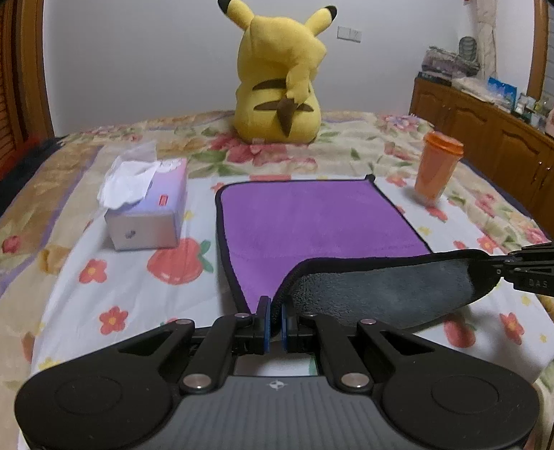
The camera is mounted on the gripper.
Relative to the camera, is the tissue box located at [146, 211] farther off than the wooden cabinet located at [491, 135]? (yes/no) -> No.
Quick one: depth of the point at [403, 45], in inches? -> 55.5 in.
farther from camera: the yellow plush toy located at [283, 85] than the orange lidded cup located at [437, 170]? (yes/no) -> Yes.
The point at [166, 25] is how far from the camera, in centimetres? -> 111.1 cm.
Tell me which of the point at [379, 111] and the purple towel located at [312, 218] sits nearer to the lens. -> The purple towel located at [312, 218].
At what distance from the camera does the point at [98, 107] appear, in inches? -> 50.6 in.
